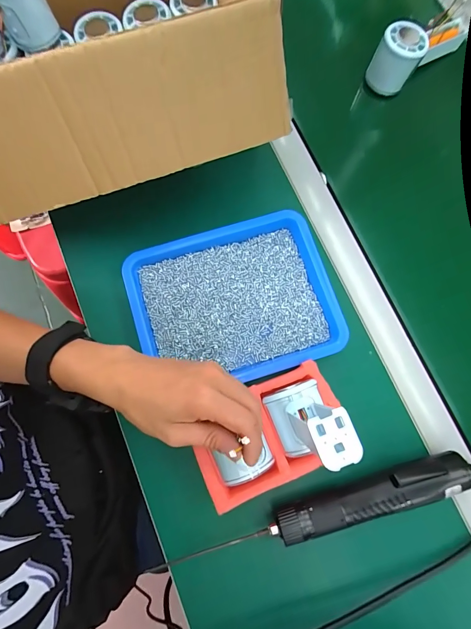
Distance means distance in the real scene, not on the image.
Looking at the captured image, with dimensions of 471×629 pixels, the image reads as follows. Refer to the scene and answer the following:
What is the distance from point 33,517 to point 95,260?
0.887 feet

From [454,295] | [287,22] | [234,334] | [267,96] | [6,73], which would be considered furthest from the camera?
[454,295]

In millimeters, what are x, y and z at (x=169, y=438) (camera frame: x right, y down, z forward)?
(-49, 92, 241)

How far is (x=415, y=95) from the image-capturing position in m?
0.635

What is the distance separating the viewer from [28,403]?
0.336m

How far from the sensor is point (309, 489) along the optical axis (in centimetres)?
34.4

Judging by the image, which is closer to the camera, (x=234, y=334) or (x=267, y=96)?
(x=267, y=96)

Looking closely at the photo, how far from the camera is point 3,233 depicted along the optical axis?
3.698ft

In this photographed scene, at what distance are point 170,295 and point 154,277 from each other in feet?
0.100

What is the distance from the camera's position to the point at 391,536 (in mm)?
348

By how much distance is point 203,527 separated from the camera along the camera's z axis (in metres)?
0.341

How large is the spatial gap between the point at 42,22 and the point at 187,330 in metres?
0.373

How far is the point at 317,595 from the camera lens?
0.326 metres

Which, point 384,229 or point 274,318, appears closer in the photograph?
point 274,318

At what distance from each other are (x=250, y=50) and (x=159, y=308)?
0.827ft

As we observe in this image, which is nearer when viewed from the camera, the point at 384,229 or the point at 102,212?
the point at 102,212

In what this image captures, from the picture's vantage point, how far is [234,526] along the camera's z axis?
1.118ft

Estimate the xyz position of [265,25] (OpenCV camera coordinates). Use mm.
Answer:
(24, -236, 265)

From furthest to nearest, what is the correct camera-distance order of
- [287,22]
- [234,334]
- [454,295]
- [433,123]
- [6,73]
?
[454,295]
[433,123]
[287,22]
[234,334]
[6,73]

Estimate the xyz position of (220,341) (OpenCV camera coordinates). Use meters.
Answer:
(-0.016, 0.031, 0.366)

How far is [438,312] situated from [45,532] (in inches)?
39.43

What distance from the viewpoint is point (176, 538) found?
13.17 inches

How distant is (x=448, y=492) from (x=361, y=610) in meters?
0.139
